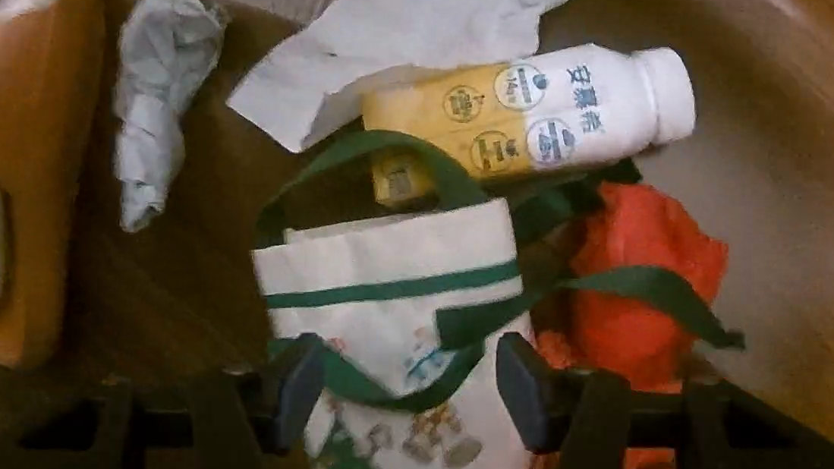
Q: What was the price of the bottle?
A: The photo cannot show that.
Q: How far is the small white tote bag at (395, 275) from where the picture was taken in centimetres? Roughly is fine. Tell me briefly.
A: Roughly 21 cm.
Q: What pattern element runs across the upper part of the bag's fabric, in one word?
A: Stripe
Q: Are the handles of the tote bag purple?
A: No, they are green.
